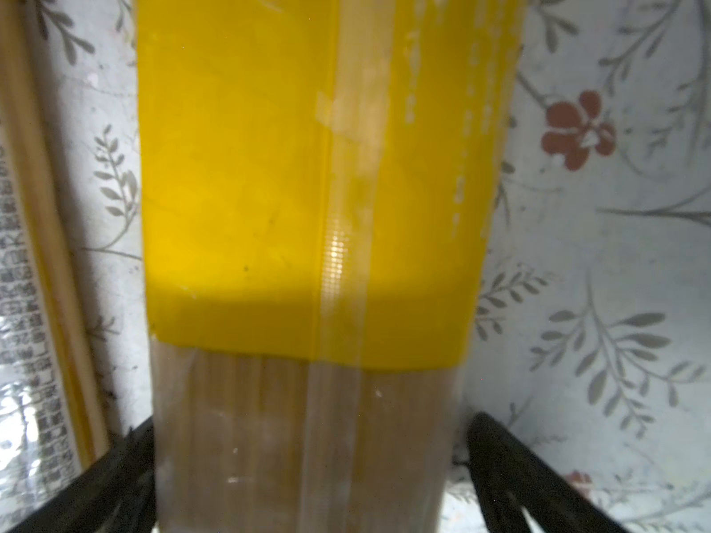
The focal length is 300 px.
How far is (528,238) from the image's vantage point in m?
0.090

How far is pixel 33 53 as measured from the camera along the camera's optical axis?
6.9 cm

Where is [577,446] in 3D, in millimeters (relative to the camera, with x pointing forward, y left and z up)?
(105, -70, -54)

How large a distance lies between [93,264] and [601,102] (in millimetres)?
147

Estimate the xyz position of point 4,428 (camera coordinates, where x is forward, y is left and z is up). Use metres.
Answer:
(0.067, 0.090, -0.039)

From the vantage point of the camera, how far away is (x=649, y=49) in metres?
0.082

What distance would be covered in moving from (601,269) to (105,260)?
144mm

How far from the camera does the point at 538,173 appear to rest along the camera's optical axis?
86mm

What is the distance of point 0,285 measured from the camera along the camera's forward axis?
62 mm

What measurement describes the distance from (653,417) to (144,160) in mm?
155

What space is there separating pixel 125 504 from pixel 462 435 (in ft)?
0.318

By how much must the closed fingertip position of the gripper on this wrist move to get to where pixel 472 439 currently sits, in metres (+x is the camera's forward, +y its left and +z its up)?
(0.007, -0.049, -0.003)

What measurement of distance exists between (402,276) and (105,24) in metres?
0.096

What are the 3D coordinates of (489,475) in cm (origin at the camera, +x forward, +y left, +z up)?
(9.4, -3.8, -5.7)

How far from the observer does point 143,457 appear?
0.229 feet

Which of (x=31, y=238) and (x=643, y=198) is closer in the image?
(x=31, y=238)

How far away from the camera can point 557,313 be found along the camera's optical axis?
9.5cm

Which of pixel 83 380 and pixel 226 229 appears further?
pixel 83 380

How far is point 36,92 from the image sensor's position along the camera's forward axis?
6.9cm

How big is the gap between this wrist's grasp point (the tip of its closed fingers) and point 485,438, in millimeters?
50

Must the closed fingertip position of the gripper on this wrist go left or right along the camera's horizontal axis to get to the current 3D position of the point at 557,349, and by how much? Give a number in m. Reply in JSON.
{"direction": "right", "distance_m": 0.072}

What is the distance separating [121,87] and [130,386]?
8.4 centimetres

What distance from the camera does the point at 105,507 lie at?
5.8 centimetres

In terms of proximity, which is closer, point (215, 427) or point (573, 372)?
point (215, 427)
